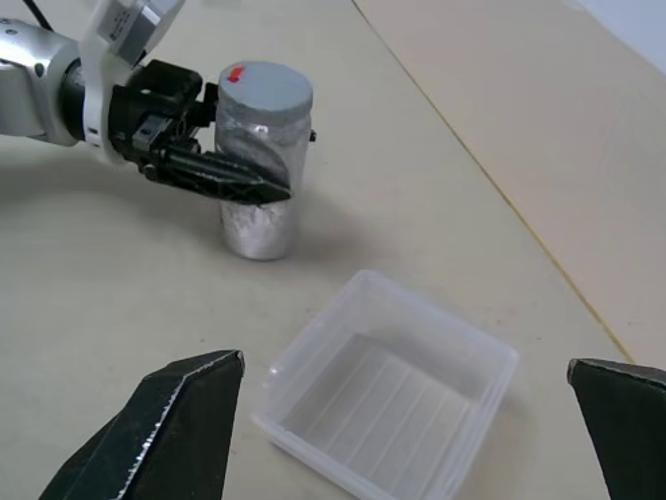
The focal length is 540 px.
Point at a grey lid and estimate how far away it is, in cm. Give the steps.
Location: (264, 93)
Opposite edges: (219, 93), (312, 93)
Apparent size = 312 - 219 = 93 px
True size: about 4.9 cm
Depth = focal length * true size / apparent size = 540 * 4.9 / 93 = 28.5 cm
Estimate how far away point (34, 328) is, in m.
0.278
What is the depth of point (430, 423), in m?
0.290
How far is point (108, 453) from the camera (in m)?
0.064
